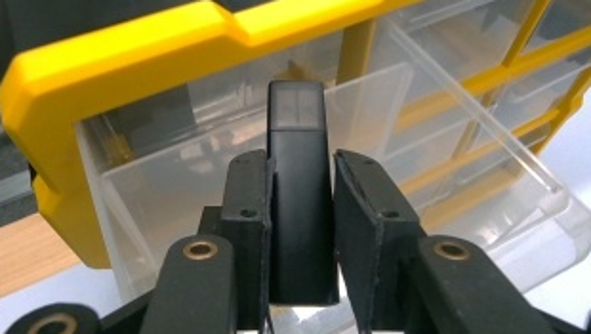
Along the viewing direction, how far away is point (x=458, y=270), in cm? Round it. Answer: 7 cm
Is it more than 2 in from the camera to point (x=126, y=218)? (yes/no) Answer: yes
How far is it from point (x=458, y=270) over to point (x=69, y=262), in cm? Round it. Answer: 44 cm
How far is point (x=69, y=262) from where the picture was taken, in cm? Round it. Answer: 41 cm
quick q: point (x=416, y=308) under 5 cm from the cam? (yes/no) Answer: no
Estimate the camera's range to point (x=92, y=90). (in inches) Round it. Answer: 4 in
